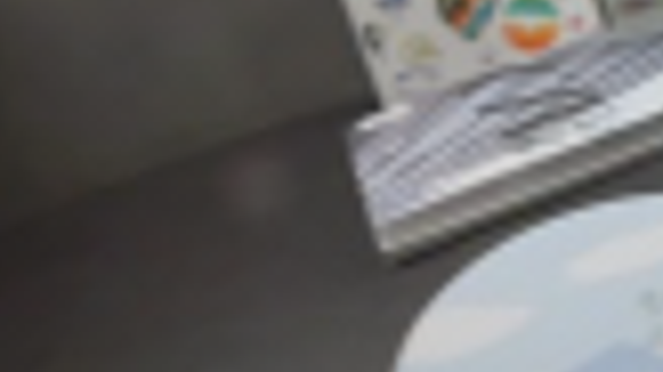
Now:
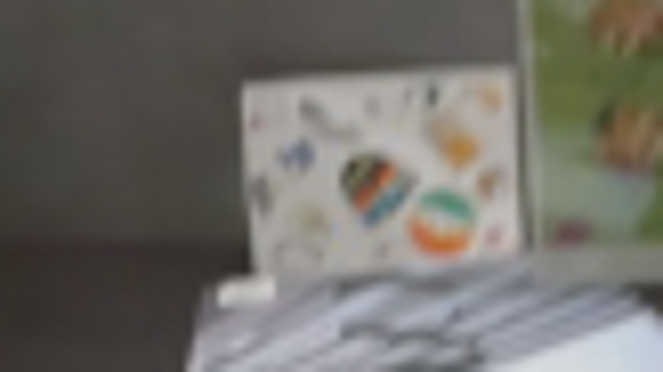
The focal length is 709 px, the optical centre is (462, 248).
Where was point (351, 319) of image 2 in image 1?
[482, 104]
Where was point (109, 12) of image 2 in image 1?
out of view
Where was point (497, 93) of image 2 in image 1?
out of view
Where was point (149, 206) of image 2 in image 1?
[270, 93]
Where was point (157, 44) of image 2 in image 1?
out of view
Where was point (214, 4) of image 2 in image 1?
out of view
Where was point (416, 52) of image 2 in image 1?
out of view
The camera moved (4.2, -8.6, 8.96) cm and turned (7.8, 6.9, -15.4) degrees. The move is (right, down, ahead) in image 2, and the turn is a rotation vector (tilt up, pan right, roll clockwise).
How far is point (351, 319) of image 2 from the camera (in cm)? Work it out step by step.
Match in image 1: (482, 104)
Lens distortion: small
With the camera's turn undone = (482, 104) rotated by (-7.8, -6.9, 15.4) degrees = (422, 200)
Parallax in y = 200 − 319 = -119 px
Pixels from centre = 200 − 248 = -48 px
Depth = (focal length × move down − pixels from centre × move ahead) / parallax = (709 × (-8.6) − (-48) × 8.96) / (-119) = (-6097.4 − (-430.08)) / (-119) = -5667.32 / (-119) = 47.6 cm
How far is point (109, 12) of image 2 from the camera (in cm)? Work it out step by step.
Match in image 1: out of view, so can't triangulate
Depth ≈ 54.4 cm
